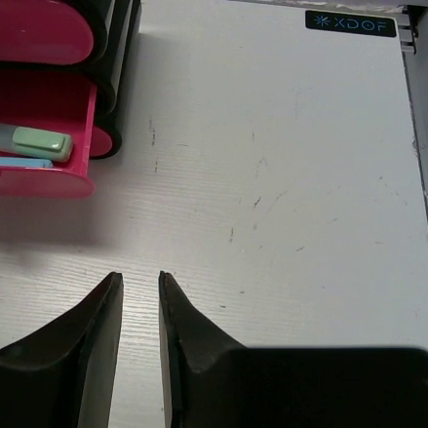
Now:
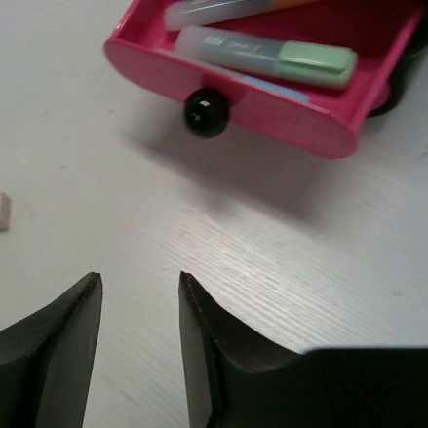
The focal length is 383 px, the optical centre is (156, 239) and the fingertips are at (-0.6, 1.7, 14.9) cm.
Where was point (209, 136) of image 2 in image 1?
out of view
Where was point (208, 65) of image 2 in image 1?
out of view
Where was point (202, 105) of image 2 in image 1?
out of view
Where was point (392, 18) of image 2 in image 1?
[80, 95]
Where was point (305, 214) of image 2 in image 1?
[94, 240]
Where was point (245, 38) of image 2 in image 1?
out of view
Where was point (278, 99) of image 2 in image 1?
[25, 171]
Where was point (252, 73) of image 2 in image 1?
out of view
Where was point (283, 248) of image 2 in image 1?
[86, 275]
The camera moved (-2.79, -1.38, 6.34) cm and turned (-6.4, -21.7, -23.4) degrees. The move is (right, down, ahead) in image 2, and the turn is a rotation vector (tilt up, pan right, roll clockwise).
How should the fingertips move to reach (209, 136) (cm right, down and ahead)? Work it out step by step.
Same point in image 1: out of view, so can't triangulate
Estimated depth ≈ 24.3 cm
Right of the camera = (x - centre x) · depth / focal length = (209 - 156) · 24.3 / 383 = 3.4 cm
Down from the camera = (y - centre y) · depth / focal length = (136 - 239) · 24.3 / 383 = -6.5 cm
From the fingertips = (right, down, depth) - fingertips = (3.4, -6.5, 24.3) - (-0.6, 1.7, 14.9) = (4.0, -8.2, 9.4) cm
Would closing now pinch that exact spot? no
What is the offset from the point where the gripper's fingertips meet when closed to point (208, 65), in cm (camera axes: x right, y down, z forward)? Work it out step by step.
Same point in image 1: out of view, so can't triangulate
Estimated depth ≈ 26.1 cm
Right of the camera ≈ 3.6 cm
Down from the camera ≈ -12.0 cm
From the fingertips = (right, down, depth) - fingertips = (3.6, -12.0, 26.1) - (-0.6, 1.7, 14.9) = (4.2, -13.7, 11.2) cm
Would closing now pinch that exact spot? no
